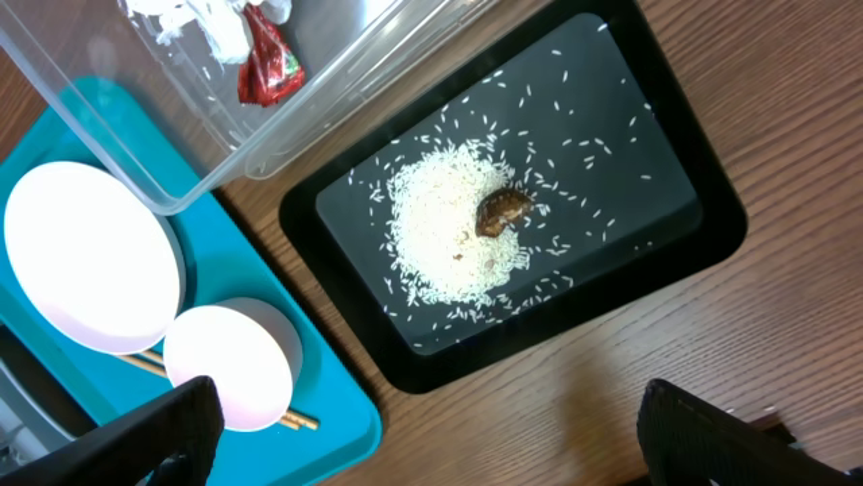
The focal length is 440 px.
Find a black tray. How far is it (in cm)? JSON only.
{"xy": [657, 186], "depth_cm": 29.8}
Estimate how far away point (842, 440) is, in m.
0.33
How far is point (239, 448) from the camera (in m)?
0.46
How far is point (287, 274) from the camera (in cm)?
38.4
